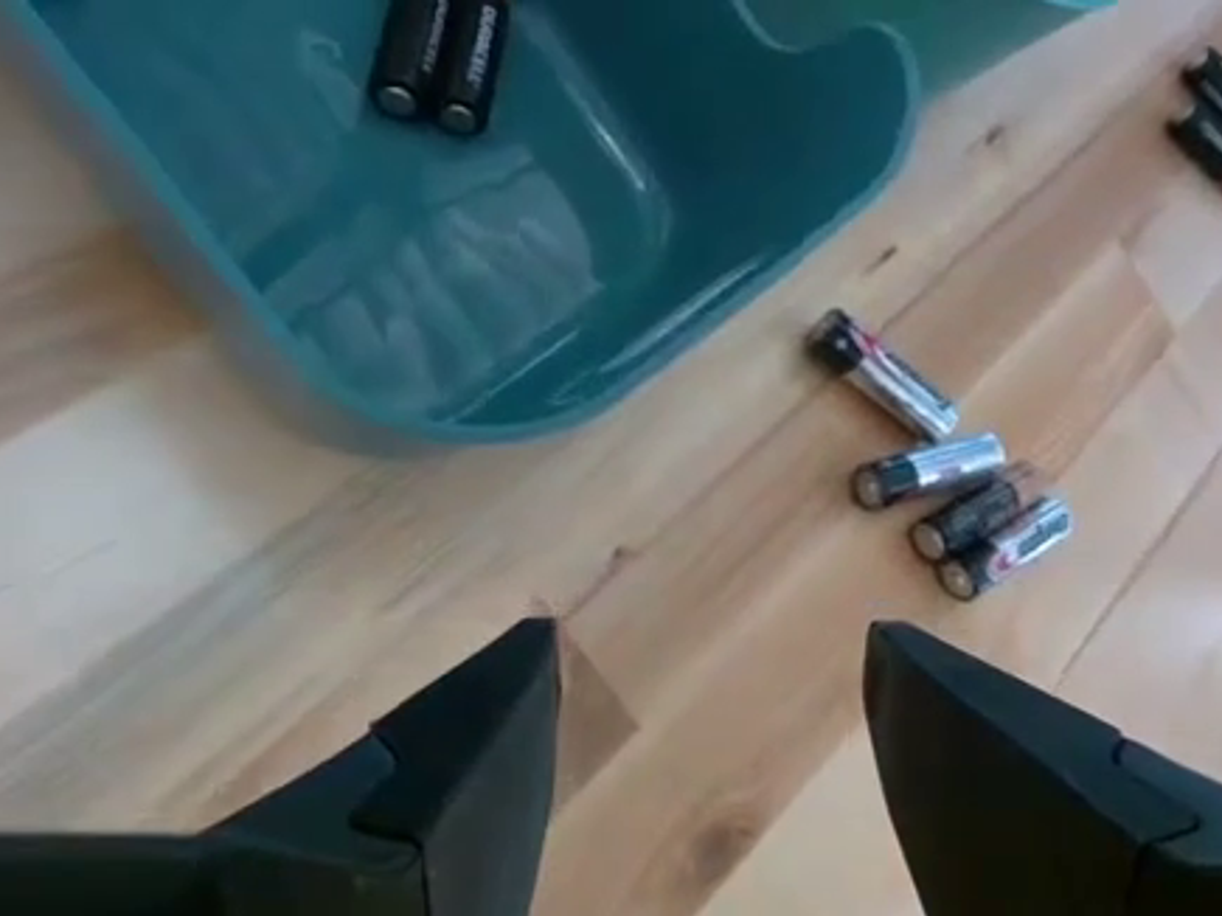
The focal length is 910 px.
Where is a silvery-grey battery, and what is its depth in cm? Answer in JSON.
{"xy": [844, 349], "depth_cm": 25.4}
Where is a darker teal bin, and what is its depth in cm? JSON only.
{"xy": [450, 285], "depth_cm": 21.2}
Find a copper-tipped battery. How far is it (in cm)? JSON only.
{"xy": [1214, 80], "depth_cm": 36.4}
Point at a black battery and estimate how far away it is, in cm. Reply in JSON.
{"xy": [476, 74], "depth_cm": 21.2}
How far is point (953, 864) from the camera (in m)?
0.08
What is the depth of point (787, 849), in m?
0.23
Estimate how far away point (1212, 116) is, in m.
0.36
